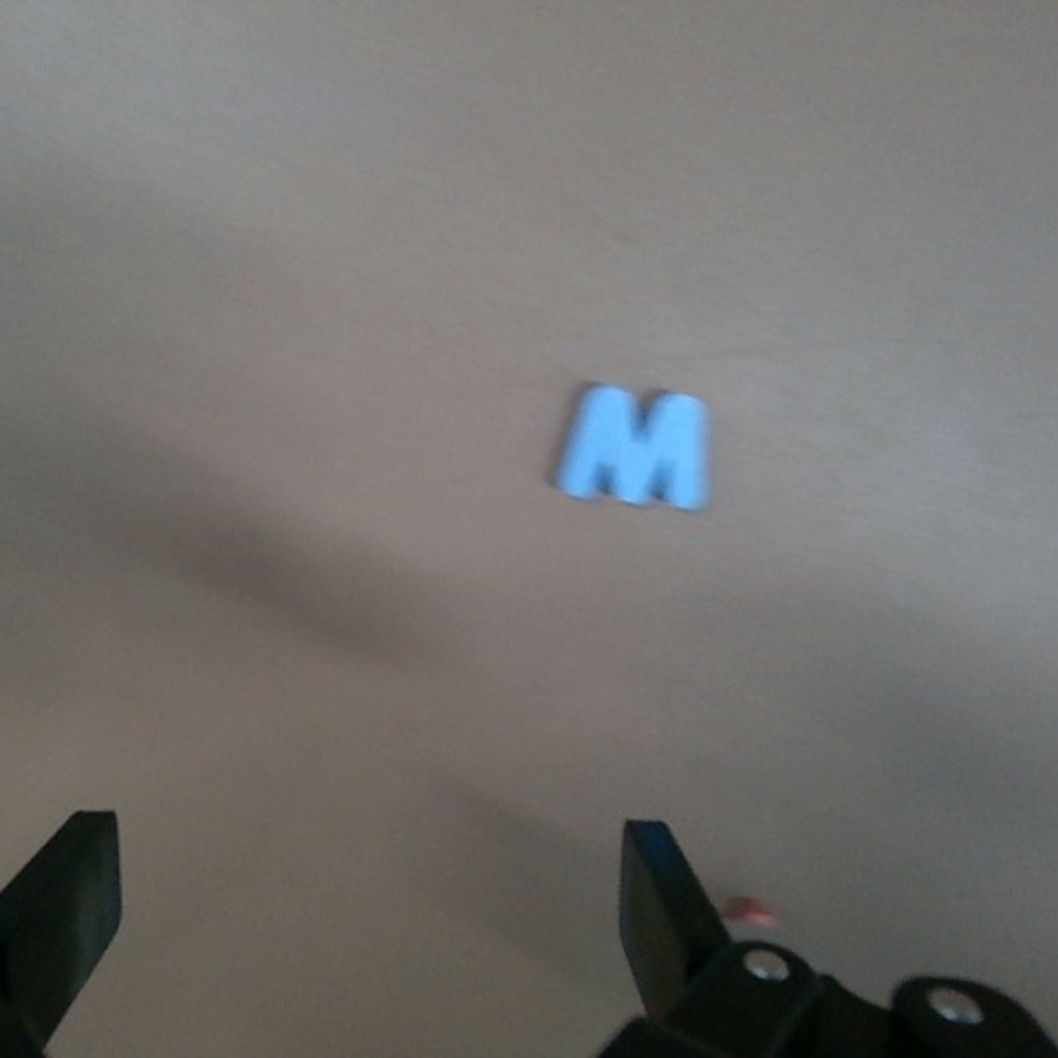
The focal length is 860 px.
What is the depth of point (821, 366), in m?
0.23
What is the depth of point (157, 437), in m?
0.24
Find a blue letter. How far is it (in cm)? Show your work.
Location: (635, 457)
Edges: (568, 439), (704, 453)
Size in pixels = √((704 - 568)² + (453 - 439)²) = 137 px
Actual size ≈ 3.8 cm
Depth = focal length · actual size / size in pixels = 860 · 3.8 / 137 = 23.9 cm
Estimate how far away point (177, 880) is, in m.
0.27
